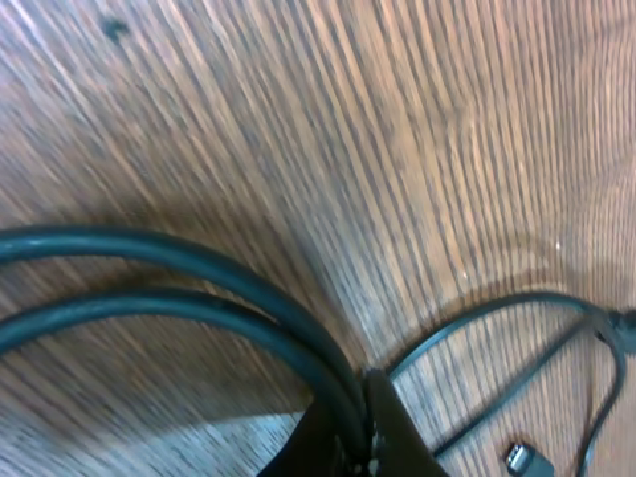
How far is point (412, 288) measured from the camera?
0.320 ft

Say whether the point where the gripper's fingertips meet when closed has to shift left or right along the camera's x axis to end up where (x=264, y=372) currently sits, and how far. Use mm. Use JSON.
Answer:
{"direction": "left", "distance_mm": 20}

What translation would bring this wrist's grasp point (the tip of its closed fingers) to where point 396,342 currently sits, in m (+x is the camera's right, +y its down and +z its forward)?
(0.010, -0.009, 0.007)

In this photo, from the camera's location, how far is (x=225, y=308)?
0.074 m

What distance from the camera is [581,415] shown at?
156mm

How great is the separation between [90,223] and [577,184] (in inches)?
4.41

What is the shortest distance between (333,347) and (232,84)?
1.98 inches

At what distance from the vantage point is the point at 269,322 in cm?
7.8

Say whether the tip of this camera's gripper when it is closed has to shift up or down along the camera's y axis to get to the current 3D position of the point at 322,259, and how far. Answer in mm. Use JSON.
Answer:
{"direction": "up", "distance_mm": 30}

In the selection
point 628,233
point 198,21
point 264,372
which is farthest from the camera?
point 628,233

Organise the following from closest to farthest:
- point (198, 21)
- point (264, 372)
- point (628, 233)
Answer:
point (198, 21)
point (264, 372)
point (628, 233)

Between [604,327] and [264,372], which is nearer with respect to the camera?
[264,372]

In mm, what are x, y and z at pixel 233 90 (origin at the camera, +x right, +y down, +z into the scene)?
(-13, -23, 68)

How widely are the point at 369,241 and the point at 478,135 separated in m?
0.033

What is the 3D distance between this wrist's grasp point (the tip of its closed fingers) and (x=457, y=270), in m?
0.037

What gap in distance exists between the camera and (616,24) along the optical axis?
0.095 metres

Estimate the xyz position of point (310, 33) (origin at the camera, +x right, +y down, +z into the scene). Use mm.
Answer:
(-1, -33, 70)

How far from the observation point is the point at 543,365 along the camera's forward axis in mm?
132

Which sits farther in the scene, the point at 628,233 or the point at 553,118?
the point at 628,233

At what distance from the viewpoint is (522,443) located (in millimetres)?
144

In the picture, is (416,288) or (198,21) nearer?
(198,21)

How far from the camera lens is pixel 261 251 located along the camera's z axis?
0.262 ft

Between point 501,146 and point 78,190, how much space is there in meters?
0.082

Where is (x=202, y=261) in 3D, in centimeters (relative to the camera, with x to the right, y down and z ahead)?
(-1.8, 0.4, 7.0)

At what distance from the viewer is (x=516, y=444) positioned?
142 millimetres

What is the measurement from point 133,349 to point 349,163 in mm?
50

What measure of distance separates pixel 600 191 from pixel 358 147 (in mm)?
80
